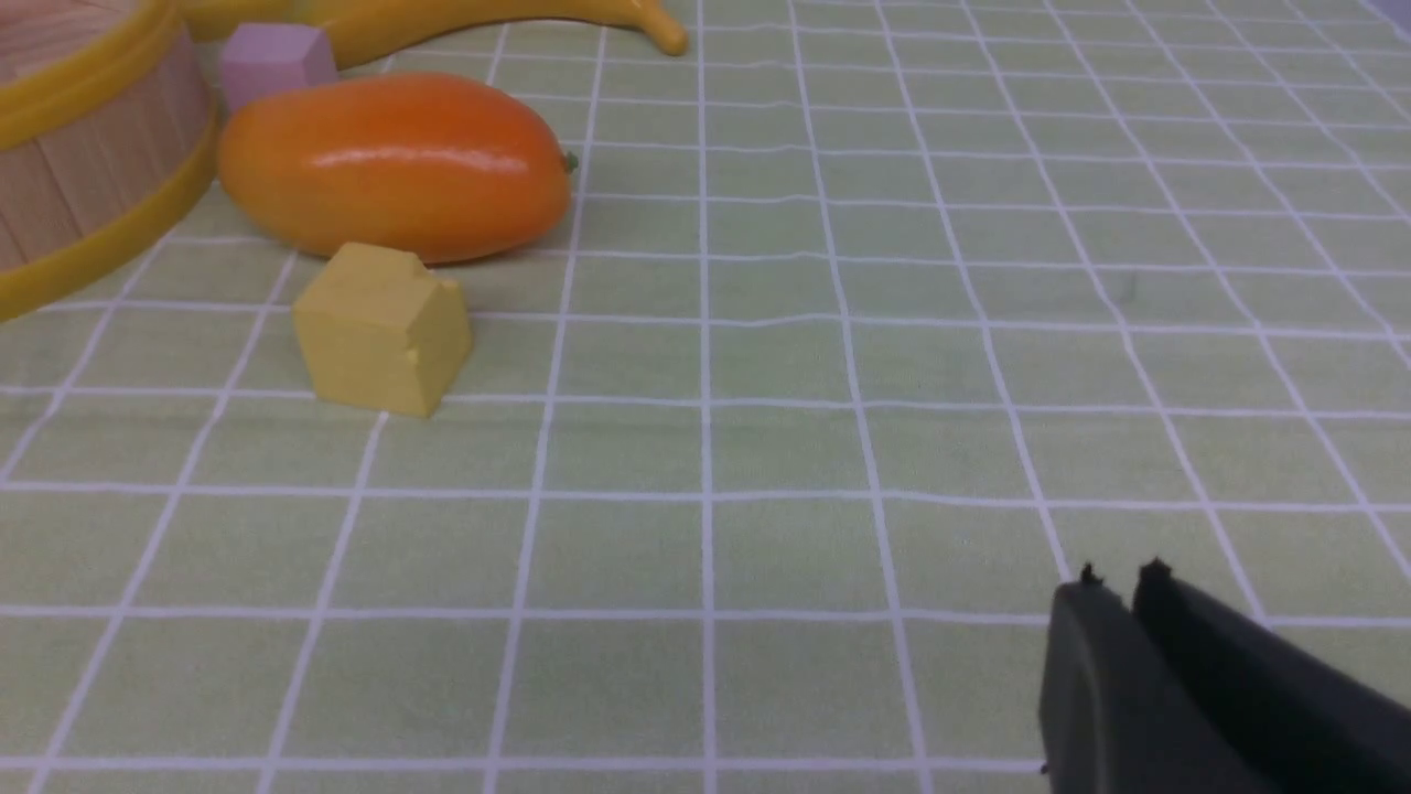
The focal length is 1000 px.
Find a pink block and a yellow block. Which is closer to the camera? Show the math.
Pink block: pixel (272, 61), depth ≈ 38.8 cm
Yellow block: pixel (380, 331), depth ≈ 28.4 cm
Compare the depths: 28.4 < 38.8
Answer: yellow block
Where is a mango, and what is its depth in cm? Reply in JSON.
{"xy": [398, 164], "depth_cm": 32.7}
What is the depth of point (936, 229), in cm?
38.9
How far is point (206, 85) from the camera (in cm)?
39.9
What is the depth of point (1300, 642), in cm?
26.4
